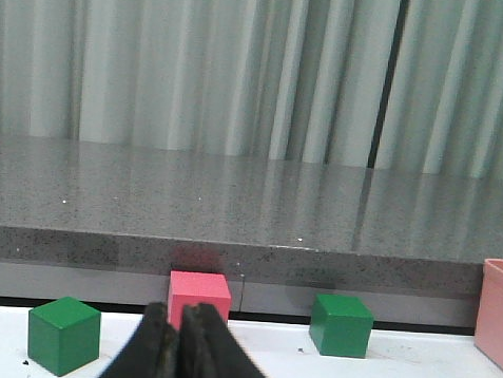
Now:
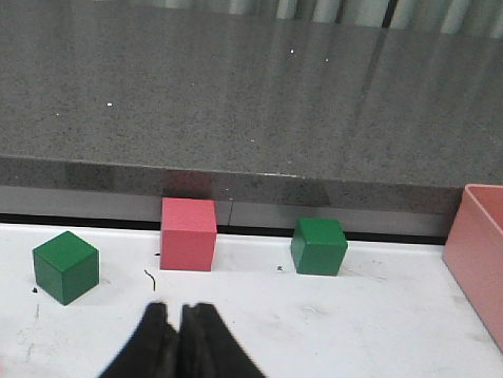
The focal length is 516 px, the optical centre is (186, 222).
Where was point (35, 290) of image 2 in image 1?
[26, 363]
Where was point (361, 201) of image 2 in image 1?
[379, 279]
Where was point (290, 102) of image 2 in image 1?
[293, 204]
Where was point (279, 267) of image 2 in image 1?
[300, 349]
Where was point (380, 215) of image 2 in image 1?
[401, 298]
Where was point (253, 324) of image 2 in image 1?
out of view
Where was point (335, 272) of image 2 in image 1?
[363, 355]
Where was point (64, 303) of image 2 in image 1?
[59, 374]
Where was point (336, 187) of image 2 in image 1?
[352, 262]
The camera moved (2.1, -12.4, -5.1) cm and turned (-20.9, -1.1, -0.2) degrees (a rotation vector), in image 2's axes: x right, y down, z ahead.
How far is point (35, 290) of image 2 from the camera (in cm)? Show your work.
In image 1: (26, 363)
Lens distortion: small
Without the rotation = (26, 363) rotated by (20.9, 1.1, 0.2) degrees = (41, 170)
Parallax in y = 170 - 290 = -120 px
Pixels from centre = 170 - 222 = -52 px
Depth = (focal length · move down - pixels from centre · move ahead) / parallax = (516 · (-12.4) - (-52) · (-5.1)) / (-120) = (-6398.4 - 265.2) / (-120) = -6663.6 / (-120) = 55.5 cm
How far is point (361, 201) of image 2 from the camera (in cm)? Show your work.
In image 1: (379, 279)
Lens distortion: small
Without the rotation = (379, 279) rotated by (20.9, 1.1, 0.2) degrees = (396, 88)
Parallax in y = 88 - 201 = -113 px
Pixels from centre = 88 - 222 = -134 px
Depth = (focal length · move down - pixels from centre · move ahead) / parallax = (516 · (-12.4) - (-134) · (-5.1)) / (-113) = (-6398.4 - 683.4) / (-113) = -7081.8 / (-113) = 62.7 cm
